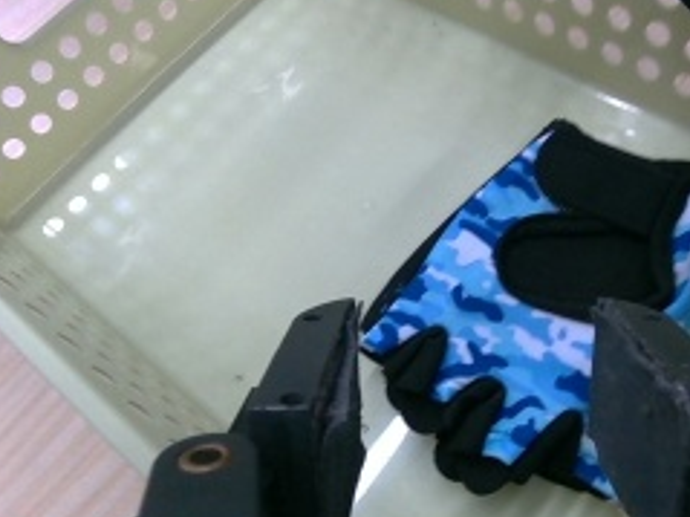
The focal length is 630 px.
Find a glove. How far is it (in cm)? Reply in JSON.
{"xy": [596, 223], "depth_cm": 20.3}
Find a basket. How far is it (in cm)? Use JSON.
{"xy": [166, 171], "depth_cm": 26.8}
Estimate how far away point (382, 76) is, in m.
0.273
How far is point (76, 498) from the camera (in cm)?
21.6
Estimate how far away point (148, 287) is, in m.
0.245
